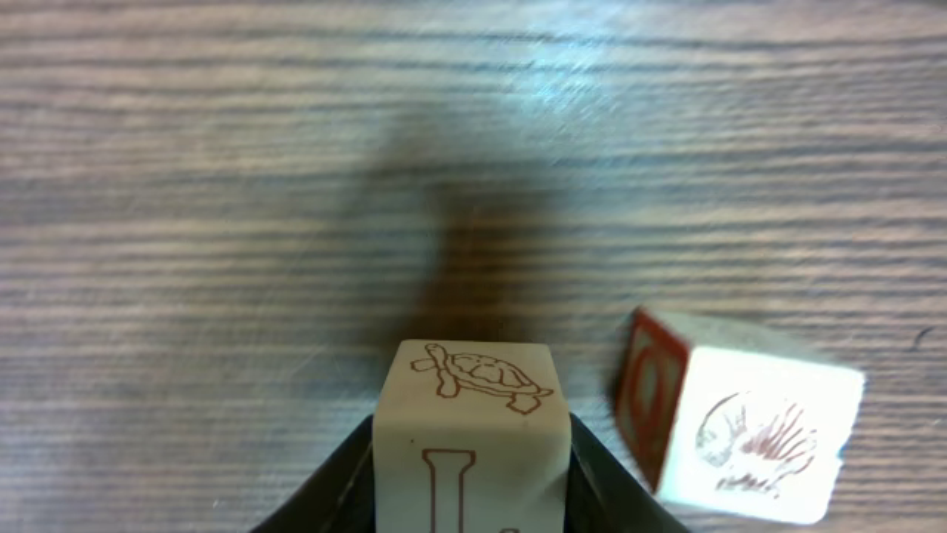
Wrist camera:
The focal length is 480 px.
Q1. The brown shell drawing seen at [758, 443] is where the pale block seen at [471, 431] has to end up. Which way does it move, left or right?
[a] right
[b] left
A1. [a] right

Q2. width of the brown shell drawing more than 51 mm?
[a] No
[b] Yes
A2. [a] No

